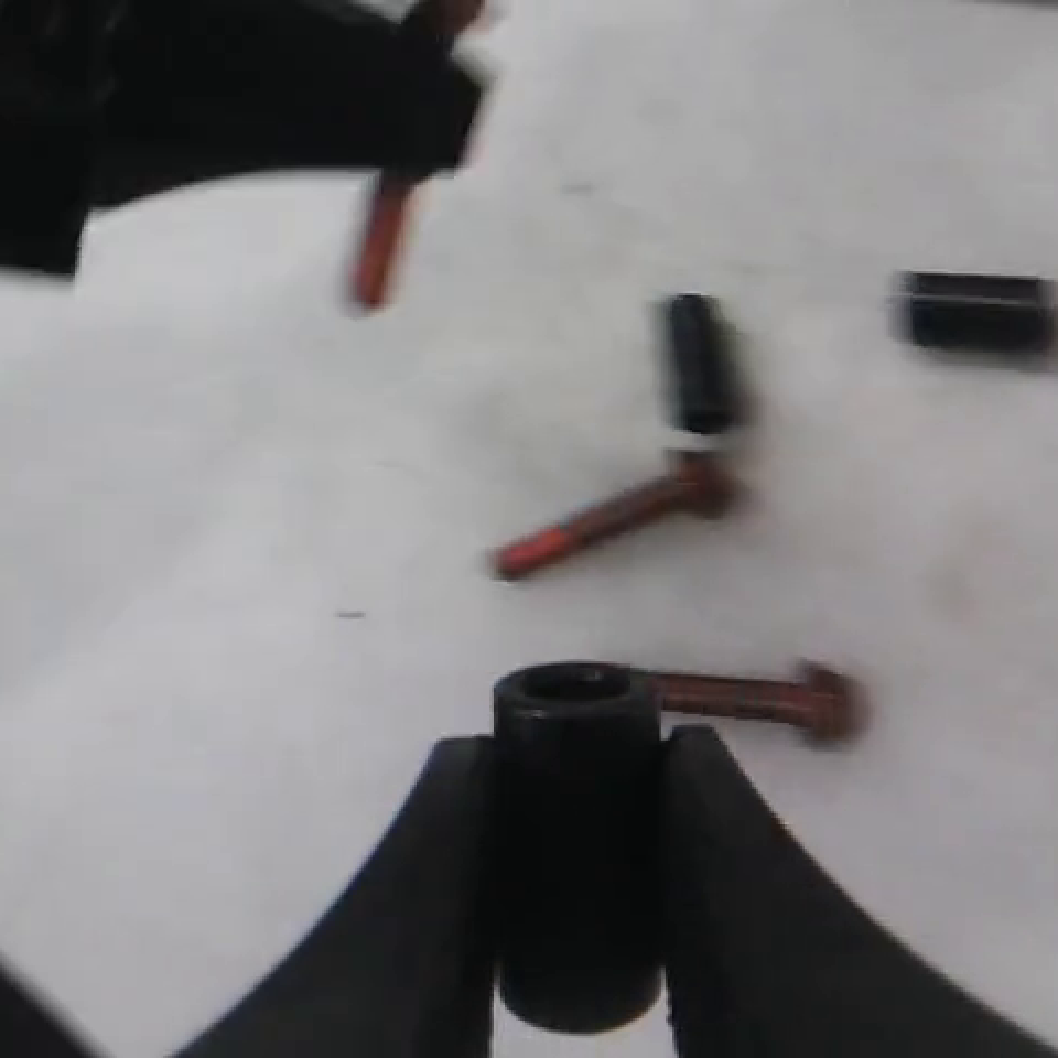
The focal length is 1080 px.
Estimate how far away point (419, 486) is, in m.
0.352
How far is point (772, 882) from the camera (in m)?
0.085
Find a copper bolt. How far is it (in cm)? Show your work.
Pixel: (699, 486)
Endpoints: (505, 545), (728, 476)
Size in pixels = √((728 - 505)² + (545 - 476)²) = 233 px
True size ≈ 7.0 cm
Depth = focal length · true size / size in pixels = 1080 · 7.0 / 233 = 32.4 cm
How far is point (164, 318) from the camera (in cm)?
44.0
